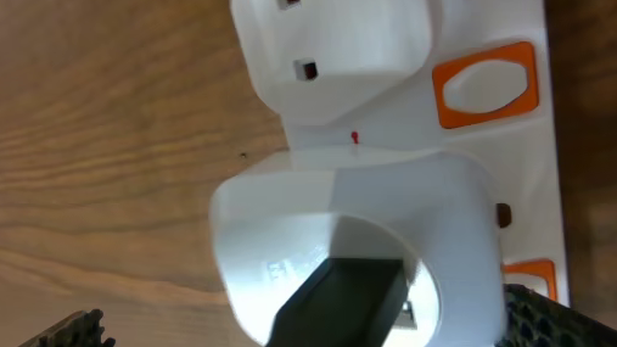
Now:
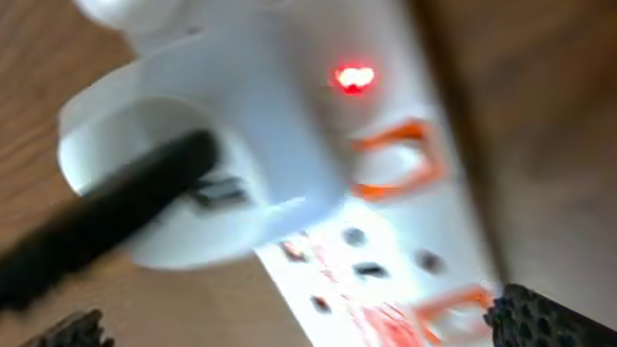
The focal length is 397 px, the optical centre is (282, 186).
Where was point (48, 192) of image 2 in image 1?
[113, 212]
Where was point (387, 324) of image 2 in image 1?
out of view
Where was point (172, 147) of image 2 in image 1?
[374, 272]
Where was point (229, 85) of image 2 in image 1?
[430, 223]
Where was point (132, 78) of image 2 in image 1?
[323, 185]
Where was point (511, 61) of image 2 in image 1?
out of view
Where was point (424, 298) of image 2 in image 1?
out of view
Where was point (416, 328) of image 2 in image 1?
out of view
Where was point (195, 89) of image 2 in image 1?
[397, 218]
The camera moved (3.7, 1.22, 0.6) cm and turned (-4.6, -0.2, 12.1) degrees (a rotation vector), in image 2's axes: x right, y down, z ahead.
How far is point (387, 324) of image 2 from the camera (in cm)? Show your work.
Match in image 1: out of view, so can't triangulate
Depth by eye: about 12.5 cm
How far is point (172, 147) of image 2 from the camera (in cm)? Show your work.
Match in image 1: (374, 272)
Lens distortion: small
Corrected for the turn = (374, 272) rotated by (4.6, 0.2, -12.1) degrees = (387, 218)
Disparity in x = 387 - 172 = 215 px
Pixels from centre = 387 - 282 = 105 px
Depth = (focal length * move right - pixels from centre * move ahead) / disparity = (397 * 3.7 - 105 * 0.6) / 215 = (1468.9 - 63) / 215 = 1405.9 / 215 = 6.5 cm
